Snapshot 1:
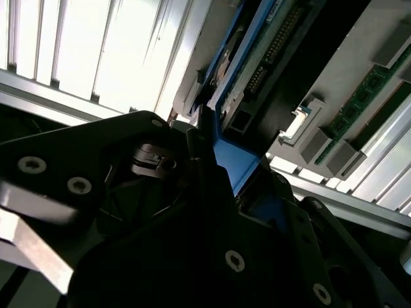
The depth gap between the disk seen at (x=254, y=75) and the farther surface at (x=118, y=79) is one hundred forty-four millimetres.
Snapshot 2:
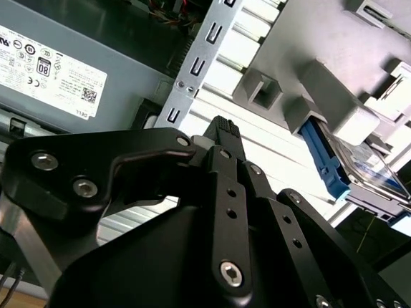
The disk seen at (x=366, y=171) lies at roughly two hundred seventy-one millimetres from the camera.
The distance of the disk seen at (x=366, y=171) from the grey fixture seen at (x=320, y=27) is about one hundred sixty-six millimetres.
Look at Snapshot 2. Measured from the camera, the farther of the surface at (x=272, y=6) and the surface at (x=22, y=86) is the surface at (x=272, y=6).
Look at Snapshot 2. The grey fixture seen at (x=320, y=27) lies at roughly three hundred thirteen millimetres from the camera.
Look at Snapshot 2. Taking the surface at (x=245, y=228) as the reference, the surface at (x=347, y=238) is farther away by one thousand five hundred sixty-nine millimetres.
